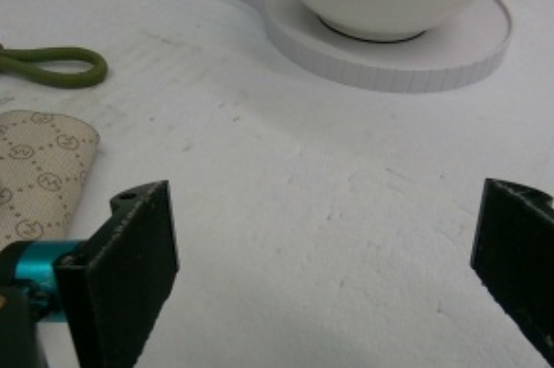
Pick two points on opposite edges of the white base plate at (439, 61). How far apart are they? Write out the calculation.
Actual size: about 14.3 cm
Opposite edges: (277, 46), (505, 46)
Apparent size = 505 - 277 = 228 px
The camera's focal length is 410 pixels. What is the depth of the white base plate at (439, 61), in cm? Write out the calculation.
Depth = focal length * actual size / apparent size = 410 * 14.3 / 228 = 25.7 cm
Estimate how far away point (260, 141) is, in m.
0.208
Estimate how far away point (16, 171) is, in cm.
15.5
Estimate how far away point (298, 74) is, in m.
0.247
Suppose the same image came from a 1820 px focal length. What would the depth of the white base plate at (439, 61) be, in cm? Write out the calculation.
Depth = focal length * actual size / apparent size = 1820 * 14.3 / 228 = 114.1 cm
